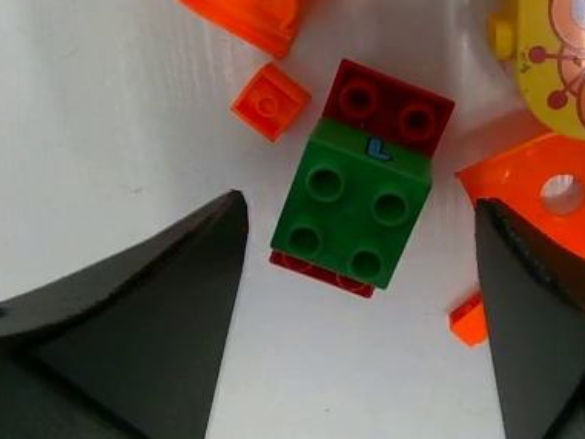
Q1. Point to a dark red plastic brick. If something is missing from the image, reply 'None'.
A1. <387, 108>

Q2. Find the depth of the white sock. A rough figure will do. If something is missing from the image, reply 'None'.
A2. None

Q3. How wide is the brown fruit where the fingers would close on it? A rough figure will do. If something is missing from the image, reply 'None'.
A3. None

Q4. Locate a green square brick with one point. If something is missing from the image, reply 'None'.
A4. <355, 204>

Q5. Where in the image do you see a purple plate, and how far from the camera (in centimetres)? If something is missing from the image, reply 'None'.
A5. None

